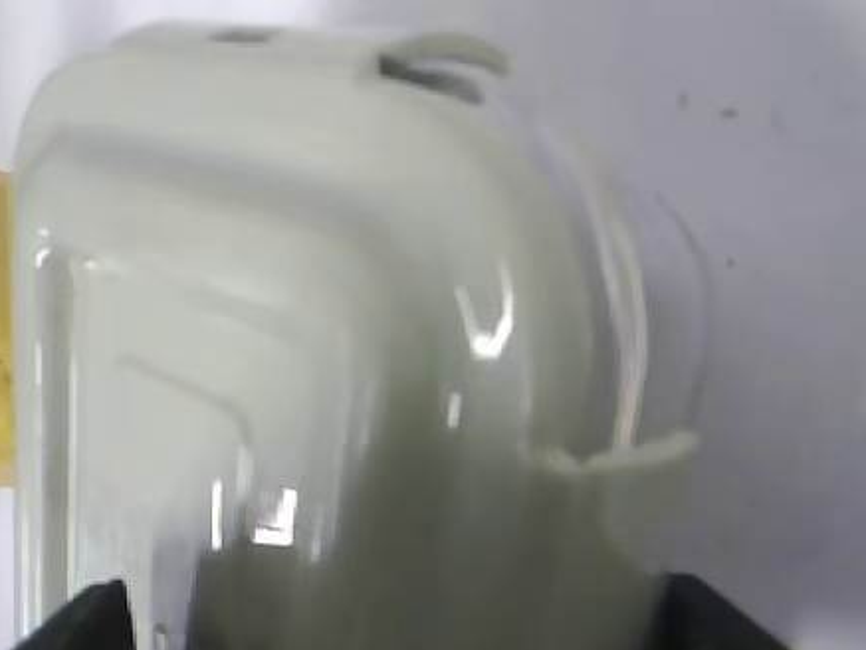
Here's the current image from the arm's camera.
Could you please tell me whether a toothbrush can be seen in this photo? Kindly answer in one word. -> No
Tell me how to nudge the arm so it's aiming right at the spot at [331, 379]. (Unit: millimeters) Roughly is fine. Format: JSON Count right and down as positive. -> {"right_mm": -5, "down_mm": -40}
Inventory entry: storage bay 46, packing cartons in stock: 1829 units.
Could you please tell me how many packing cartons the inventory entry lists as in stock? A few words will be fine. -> 1829 units
Estimate the camera's range to the spot at [331, 379]. (Unit: millimeters) Roughly is fine. Format: JSON -> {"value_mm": 92}
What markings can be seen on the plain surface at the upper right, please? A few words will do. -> A few small dark specks
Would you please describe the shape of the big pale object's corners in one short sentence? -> The corners of the big pale object are rounded.
